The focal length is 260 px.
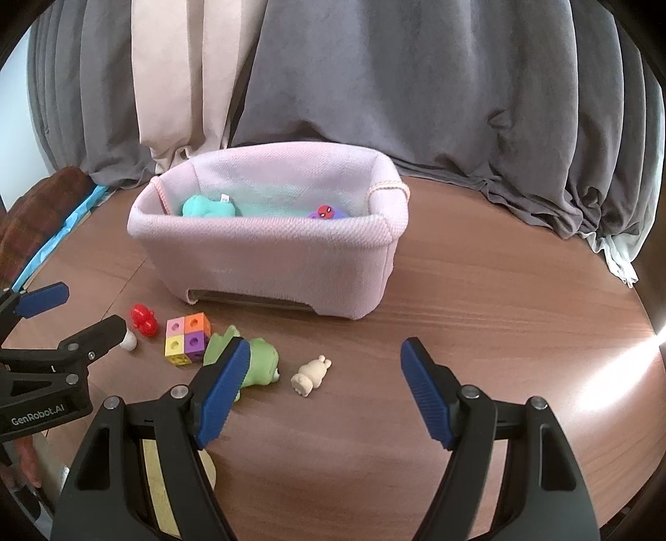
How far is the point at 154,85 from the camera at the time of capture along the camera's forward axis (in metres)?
0.297

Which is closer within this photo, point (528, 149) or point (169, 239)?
point (169, 239)

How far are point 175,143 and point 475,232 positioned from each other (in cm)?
61.8

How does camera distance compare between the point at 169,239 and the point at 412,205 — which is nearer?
the point at 169,239

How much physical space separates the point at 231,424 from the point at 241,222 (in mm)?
150

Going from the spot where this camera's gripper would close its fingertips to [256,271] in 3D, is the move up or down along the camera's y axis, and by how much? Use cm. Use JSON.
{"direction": "up", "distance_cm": 3.6}

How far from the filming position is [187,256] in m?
0.177

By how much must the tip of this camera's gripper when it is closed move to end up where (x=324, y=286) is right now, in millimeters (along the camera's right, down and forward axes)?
(-2, -25, 60)

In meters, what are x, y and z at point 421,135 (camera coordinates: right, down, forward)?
(0.178, -0.250, 0.401)

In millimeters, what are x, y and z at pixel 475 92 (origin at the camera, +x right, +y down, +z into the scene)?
(245, -290, 286)

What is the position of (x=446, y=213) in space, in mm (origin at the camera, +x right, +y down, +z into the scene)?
(192, -91, 367)

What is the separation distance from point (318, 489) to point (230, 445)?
2.82 inches

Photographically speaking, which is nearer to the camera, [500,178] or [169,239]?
[169,239]

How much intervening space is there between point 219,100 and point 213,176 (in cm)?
25.9

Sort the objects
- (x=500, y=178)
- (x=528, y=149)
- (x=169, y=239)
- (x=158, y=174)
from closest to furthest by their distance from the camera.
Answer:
(x=169, y=239)
(x=528, y=149)
(x=500, y=178)
(x=158, y=174)

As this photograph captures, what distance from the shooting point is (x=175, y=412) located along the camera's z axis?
0.198 feet

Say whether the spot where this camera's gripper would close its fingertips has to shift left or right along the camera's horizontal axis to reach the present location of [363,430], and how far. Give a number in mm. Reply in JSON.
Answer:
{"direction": "right", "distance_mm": 27}

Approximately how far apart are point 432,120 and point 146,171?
64.4 centimetres

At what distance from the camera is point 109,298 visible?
0.246 metres

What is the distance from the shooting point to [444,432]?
6.1 cm

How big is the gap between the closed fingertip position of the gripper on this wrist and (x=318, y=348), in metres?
0.087

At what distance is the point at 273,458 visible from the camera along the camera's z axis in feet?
0.473

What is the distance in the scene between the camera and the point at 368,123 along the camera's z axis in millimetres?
426

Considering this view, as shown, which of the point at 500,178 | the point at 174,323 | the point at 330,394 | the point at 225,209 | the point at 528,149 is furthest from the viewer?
the point at 500,178

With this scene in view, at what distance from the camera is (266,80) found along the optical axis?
0.336m

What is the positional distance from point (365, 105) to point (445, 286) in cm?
36.2

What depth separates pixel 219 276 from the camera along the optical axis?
0.194m
